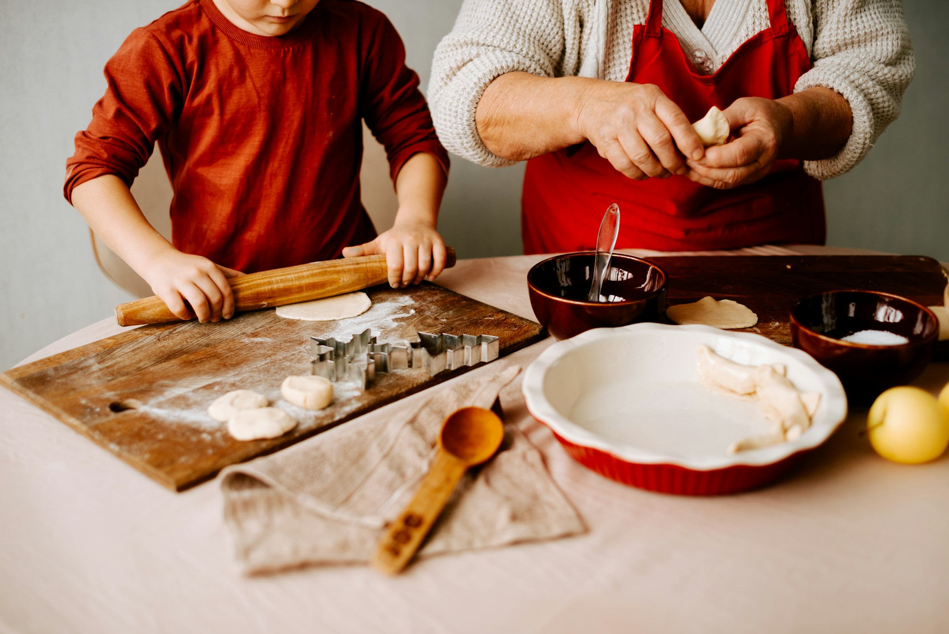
What's the distance between the tree shaped cookie cutter at (397, 355) and the wooden spoon at (440, 483)? Tell me briefly. -> 234 millimeters
How far would I have to move to get from the dark brown ceramic bowl at (865, 357) to the spot at (744, 61) in a straight line? Tell me briefly. -> That's roughly 599 millimeters.
Given 1900 millimeters, is the red baking dish nearer the camera than that? -> yes
Is the tree shaped cookie cutter at (397, 355) farther from the camera than the wooden rolling pin? -> no
What's the depth to the wooden spoon at (440, 483)? Tell me briefly. -> About 687 millimeters.
camera to the linen napkin distance pls
Tell me briefly. -> Roughly 707 millimeters.
How long would a straight line from the wooden rolling pin at (278, 287) to the linen napkin at (380, 483) be? Tell me briefly. -> I'd say 406 millimeters.
From this vantage point, how far off is the spot at (744, 61)? Tell me briefly. -> Close to 1241 millimeters.
